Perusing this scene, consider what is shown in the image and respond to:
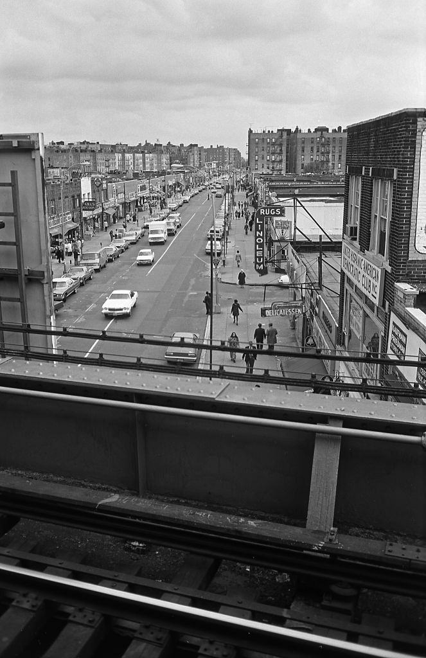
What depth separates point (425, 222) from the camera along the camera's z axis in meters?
12.1

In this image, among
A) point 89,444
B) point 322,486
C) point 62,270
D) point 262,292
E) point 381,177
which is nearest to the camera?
point 322,486

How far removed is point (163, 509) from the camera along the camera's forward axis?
547cm

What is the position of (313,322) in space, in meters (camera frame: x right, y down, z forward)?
(3.78, -0.25, 24.09)

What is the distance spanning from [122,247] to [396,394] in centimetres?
6447

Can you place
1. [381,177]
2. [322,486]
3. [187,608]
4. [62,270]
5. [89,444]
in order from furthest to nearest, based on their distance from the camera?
[62,270]
[381,177]
[89,444]
[322,486]
[187,608]

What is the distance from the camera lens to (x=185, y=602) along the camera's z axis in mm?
4426

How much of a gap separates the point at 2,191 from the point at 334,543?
891cm

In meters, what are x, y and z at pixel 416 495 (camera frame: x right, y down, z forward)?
(1.73, 1.41, 5.43)

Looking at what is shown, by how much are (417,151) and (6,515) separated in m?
9.55

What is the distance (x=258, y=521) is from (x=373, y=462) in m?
1.11

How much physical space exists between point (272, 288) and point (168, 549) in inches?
1588

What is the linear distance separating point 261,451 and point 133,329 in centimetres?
2808

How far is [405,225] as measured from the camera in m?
12.2

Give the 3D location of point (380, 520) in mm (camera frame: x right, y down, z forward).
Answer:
(1454, 1663, 5555)

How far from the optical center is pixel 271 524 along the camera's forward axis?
521 cm

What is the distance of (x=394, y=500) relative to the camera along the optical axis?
5504mm

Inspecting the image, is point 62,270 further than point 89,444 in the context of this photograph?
Yes

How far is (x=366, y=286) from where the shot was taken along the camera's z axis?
1478cm

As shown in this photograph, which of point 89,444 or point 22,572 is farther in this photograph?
point 89,444

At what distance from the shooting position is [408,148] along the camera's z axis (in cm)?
1180

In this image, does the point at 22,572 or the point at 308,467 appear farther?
the point at 308,467

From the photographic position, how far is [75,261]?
186ft
